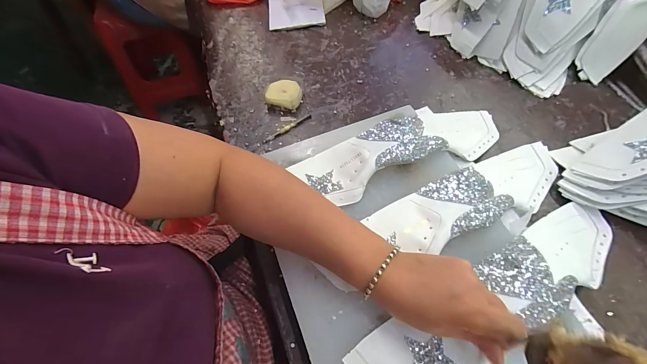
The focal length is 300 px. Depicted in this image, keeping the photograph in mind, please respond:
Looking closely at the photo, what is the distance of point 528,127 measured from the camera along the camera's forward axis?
0.50m

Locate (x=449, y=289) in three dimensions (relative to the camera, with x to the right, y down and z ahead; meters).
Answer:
(0.106, 0.091, 0.252)

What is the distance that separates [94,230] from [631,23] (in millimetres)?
822

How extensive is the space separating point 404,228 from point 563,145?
335 millimetres

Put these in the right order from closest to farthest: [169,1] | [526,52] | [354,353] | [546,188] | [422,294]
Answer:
[422,294] < [354,353] < [546,188] < [526,52] < [169,1]

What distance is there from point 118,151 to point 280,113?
1.105 ft

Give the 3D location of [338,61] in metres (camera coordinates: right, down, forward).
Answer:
(0.030, -0.246, 0.610)

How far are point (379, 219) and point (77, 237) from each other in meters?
0.29

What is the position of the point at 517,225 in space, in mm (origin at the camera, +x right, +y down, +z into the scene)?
(242, 55, 374)

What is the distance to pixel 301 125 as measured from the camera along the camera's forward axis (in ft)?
1.72

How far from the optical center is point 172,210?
299 millimetres

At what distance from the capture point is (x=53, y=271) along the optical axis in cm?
17.4

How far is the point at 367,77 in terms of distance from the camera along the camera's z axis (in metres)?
0.58

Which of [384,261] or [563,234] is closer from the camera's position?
[384,261]

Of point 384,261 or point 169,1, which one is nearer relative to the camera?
point 384,261

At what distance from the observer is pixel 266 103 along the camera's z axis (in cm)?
54.7

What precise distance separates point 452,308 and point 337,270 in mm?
104

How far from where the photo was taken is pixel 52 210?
185 millimetres

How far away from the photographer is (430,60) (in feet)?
1.99

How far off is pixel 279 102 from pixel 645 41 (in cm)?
68.5

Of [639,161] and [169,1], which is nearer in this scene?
[639,161]

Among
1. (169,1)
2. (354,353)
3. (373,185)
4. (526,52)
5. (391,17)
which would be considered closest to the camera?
(354,353)

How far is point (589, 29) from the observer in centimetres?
52.0
